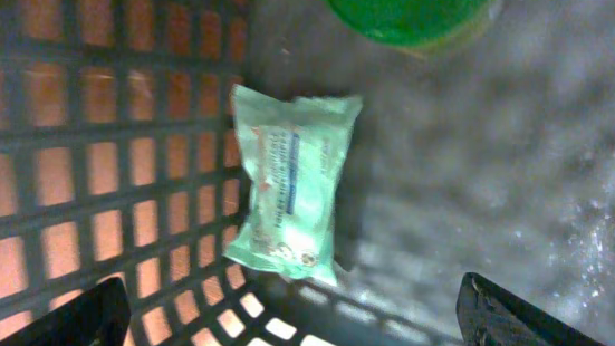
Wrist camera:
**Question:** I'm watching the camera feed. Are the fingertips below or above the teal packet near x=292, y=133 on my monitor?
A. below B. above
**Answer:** A. below

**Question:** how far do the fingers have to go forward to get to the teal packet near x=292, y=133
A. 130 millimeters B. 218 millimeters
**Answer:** A. 130 millimeters

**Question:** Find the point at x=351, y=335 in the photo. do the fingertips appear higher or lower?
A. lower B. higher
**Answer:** B. higher

